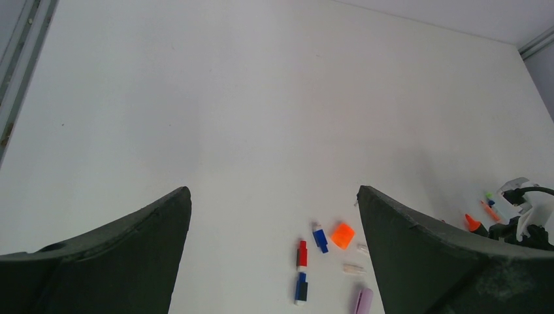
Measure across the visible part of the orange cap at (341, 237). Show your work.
True size ≈ 3.3 cm
Endpoints: (336, 245), (349, 228)
Size in pixels = √((349 − 336)² + (245 − 228)²) = 21 px
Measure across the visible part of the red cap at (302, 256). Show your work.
True size ≈ 3.5 cm
Endpoints: (302, 240), (302, 266)
Size in pixels = 266 − 240 = 26 px
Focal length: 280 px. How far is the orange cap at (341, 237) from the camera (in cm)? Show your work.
Distance = focal length × true size ÷ size in pixels = 280 × 3.3 ÷ 21 = 44.0 cm
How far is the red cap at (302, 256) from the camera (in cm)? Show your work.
Distance = focal length × true size ÷ size in pixels = 280 × 3.5 ÷ 26 = 37.7 cm
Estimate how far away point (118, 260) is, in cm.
8.0
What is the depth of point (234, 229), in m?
0.388
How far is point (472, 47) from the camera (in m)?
0.739
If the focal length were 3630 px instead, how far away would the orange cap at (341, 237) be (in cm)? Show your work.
Distance = focal length × true size ÷ size in pixels = 3630 × 3.3 ÷ 21 = 570.4 cm
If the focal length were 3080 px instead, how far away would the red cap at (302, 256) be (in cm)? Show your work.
Distance = focal length × true size ÷ size in pixels = 3080 × 3.5 ÷ 26 = 414.6 cm
